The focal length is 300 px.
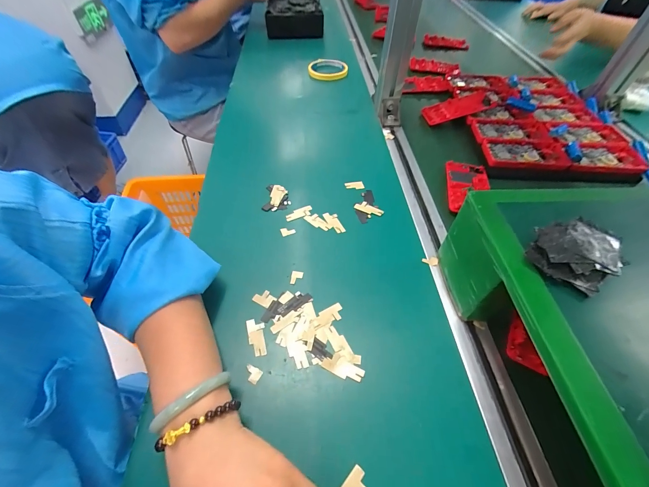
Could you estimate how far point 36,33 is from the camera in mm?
800

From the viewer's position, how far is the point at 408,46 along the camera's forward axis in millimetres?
487

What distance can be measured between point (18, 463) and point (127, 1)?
93.2 cm

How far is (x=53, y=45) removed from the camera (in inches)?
32.10

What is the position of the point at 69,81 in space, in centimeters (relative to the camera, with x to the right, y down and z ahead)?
(-74.3, -47.5, 86.8)

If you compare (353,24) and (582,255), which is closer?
(582,255)

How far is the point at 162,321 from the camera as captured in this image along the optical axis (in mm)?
258

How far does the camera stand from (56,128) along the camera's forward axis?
0.920 m

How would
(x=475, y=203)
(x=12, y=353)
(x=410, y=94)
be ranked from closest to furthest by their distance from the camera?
(x=12, y=353)
(x=475, y=203)
(x=410, y=94)

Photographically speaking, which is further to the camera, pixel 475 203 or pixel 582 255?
pixel 475 203

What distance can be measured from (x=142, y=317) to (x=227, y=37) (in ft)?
2.858

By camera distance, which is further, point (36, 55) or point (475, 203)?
point (36, 55)

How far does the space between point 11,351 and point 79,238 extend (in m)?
0.092

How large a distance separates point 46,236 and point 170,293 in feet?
0.321

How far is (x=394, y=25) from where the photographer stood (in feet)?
1.489

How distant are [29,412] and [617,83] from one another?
0.931m

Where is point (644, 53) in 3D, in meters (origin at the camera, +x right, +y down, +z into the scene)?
(0.558, -0.331, 0.519)

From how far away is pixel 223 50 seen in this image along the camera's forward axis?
857mm

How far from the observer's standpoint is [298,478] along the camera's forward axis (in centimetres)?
20.5

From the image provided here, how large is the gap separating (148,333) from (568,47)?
3.344 ft

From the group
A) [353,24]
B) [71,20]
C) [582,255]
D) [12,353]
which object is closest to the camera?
[12,353]

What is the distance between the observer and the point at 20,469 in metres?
0.182

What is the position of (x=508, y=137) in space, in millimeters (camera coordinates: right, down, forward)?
(312, -180, 504)
